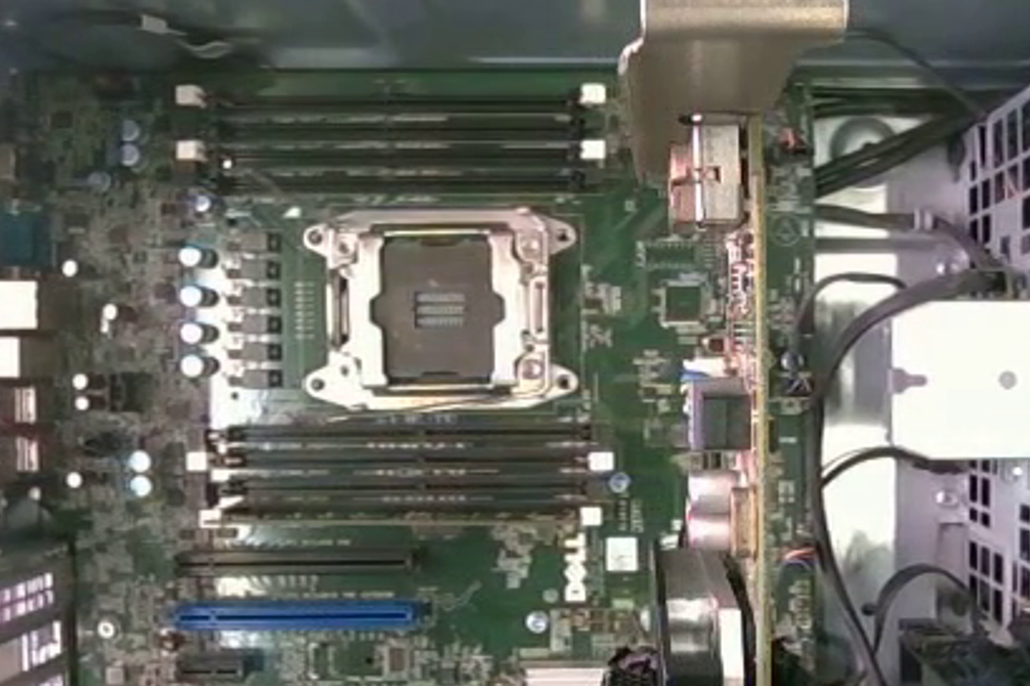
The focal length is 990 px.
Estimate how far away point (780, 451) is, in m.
0.383
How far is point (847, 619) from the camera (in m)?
0.371
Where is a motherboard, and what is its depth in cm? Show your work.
Position in the image: (395, 375)
Edges: (46, 491), (800, 491)
Size in pixels = 800 - 46 = 754 px
Actual size ≈ 28.7 cm
Distance from the camera = focal length * actual size / size in pixels = 990 * 28.7 / 754 = 37.7 cm
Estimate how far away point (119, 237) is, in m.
0.374
